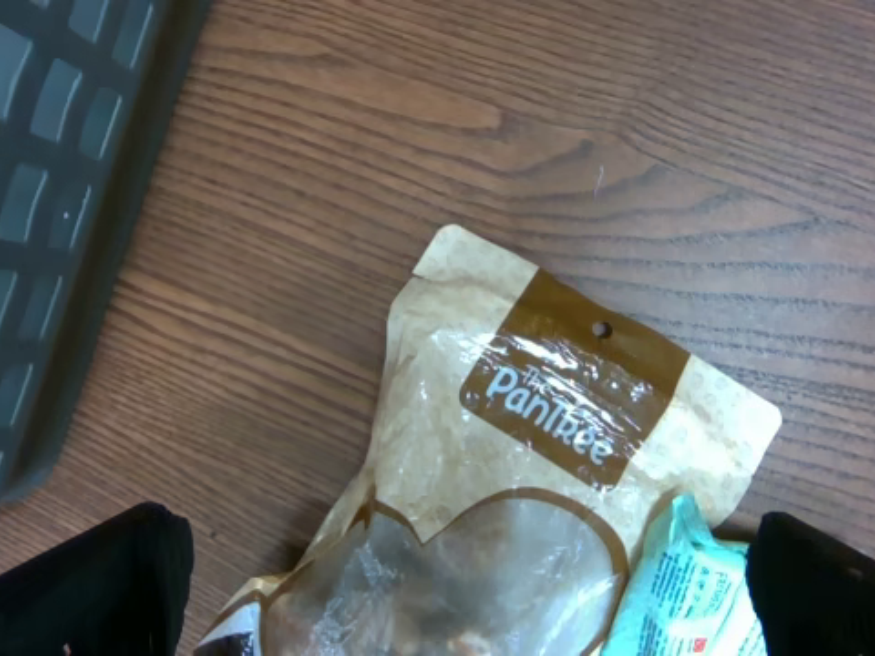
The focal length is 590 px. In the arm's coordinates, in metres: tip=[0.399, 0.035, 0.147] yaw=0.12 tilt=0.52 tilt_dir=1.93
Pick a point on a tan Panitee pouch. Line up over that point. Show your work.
Tan Panitee pouch: pixel (556, 420)
Spot straight below the gripper: (505, 434)
Offset right in the image ≈ 0.019 m
Offset up in the image ≈ 0.005 m
Image right, in the arm's axes = (cos(yaw), sin(yaw)) = (cos(0.12), sin(0.12)) = (0.993, 0.120)
Image up, in the arm's axes = (-sin(yaw), cos(yaw)) = (-0.120, 0.993)
Move = offset right × image right + offset up × image up = 0.019 × (0.993, 0.120) + 0.005 × (-0.120, 0.993) = (0.018, 0.007) m
New position = tip + move = (0.399, 0.035) + (0.018, 0.007) = (0.417, 0.042) m
Distance to move = √(0.018² + 0.007²) = 0.019 m
Lined up before moving (within 0.02 m)? 0.019 < 0.02, so yes
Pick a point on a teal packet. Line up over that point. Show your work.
Teal packet: pixel (686, 613)
Spot straight below the gripper: (505, 434)
Offset right in the image ≈ 0.063 m
Offset up in the image ≈ -0.060 m
Image right, in the arm's axes = (cos(yaw), sin(yaw)) = (cos(0.12), sin(0.12)) = (0.993, 0.120)
Image up, in the arm's axes = (-sin(yaw), cos(yaw)) = (-0.120, 0.993)
Move = offset right × image right + offset up × image up = 0.063 × (0.993, 0.120) + (-0.060) × (-0.120, 0.993) = (0.070, -0.052) m
New position = tip + move = (0.399, 0.035) + (0.070, -0.052) = (0.469, -0.017) m
Distance to move = √(0.070² + (-0.052)²) = 0.087 m
Lined up before moving (within 0.02 m)? 0.087 ≥ 0.02, so no
